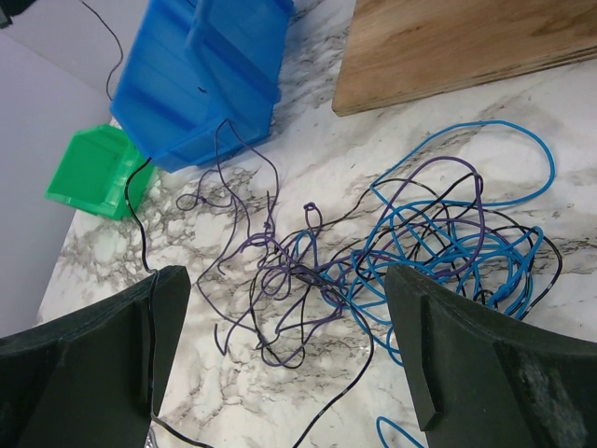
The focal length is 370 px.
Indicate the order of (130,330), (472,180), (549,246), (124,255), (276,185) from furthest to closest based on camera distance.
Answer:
(124,255) > (276,185) > (472,180) > (549,246) > (130,330)

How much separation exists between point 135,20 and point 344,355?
0.653 metres

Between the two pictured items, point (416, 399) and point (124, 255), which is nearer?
point (416, 399)

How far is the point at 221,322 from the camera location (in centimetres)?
33.0

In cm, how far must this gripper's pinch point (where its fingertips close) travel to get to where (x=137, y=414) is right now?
7.0

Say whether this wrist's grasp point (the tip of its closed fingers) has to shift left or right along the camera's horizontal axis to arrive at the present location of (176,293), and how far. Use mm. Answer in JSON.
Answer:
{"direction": "left", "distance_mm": 40}

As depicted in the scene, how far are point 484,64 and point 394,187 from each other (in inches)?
3.87

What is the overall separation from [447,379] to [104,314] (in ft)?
0.289

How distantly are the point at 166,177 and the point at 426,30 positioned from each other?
370 mm

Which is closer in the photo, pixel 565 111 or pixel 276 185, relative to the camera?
pixel 565 111

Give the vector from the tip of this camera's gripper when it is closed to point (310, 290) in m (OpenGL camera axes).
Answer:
(0.013, -0.030, -0.130)

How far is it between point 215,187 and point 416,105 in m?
0.237

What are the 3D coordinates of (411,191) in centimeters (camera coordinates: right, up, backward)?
(7.7, 2.4, -25.4)

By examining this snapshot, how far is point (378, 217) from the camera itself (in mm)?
264

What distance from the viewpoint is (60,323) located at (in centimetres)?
8.7

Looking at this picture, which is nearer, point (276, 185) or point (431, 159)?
point (431, 159)

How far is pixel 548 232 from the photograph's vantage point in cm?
19.3

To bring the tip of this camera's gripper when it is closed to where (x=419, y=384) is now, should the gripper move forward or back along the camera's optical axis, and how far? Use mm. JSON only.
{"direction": "back", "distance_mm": 36}

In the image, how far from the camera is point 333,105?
12.51 inches

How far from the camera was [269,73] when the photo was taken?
1.286ft

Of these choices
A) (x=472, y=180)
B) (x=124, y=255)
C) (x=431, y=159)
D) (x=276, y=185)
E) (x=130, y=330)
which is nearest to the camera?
(x=130, y=330)

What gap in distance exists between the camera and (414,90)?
27.0 centimetres

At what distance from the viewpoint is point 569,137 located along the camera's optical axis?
7.96 inches

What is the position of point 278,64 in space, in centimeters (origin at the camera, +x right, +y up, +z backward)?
(-2.5, 18.1, -40.9)

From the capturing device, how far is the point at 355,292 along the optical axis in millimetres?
250

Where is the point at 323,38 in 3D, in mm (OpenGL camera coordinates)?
(24, 198, -386)

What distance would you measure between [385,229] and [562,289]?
107mm
